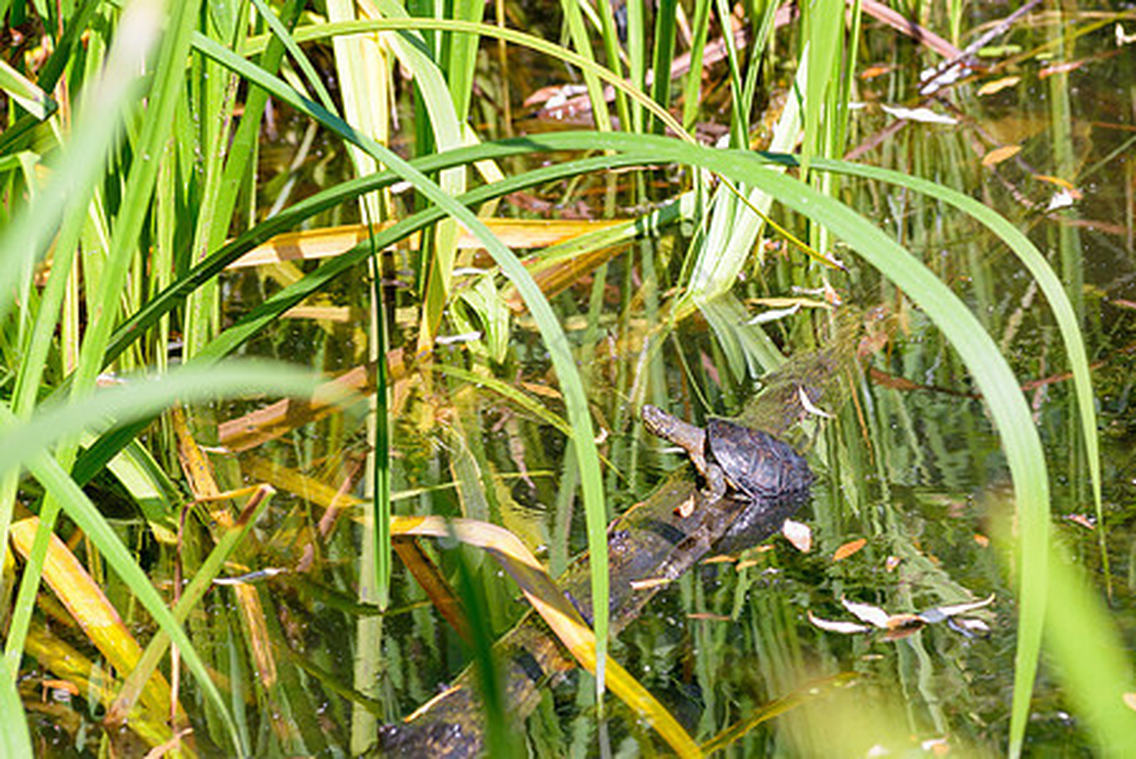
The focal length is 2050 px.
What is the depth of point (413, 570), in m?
2.032
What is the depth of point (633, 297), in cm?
277.7
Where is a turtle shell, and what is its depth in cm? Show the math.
Position in the image: (757, 461)
Edge pixels: (707, 431), (805, 489)
Apparent span = √((805 - 707)² + (489 - 431)²) = 114 px
Physical span ≈ 12.1 cm
Depth = focal length × physical span / apparent span = 2050 × 12.1 / 114 = 217.6 cm
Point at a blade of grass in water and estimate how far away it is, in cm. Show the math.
Position in the image: (522, 289)
Edge pixels: (198, 36), (603, 679)
Apparent span = √((603 - 198)² + (679 - 36)²) = 760 px
Physical span ≈ 58.8 cm
Depth = focal length × physical span / apparent span = 2050 × 58.8 / 760 = 158.6 cm
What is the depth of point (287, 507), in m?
2.183
